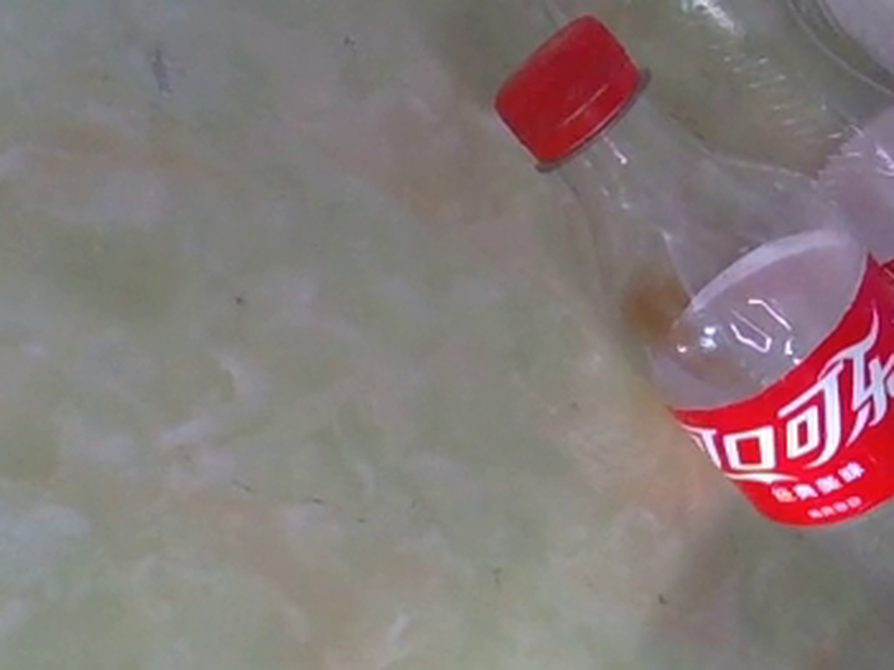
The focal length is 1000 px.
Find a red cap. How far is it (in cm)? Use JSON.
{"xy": [574, 87], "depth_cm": 21.1}
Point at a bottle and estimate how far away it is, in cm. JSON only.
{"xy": [778, 342], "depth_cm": 22.3}
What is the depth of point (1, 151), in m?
0.192
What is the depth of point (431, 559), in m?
0.237
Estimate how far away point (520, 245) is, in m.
0.252
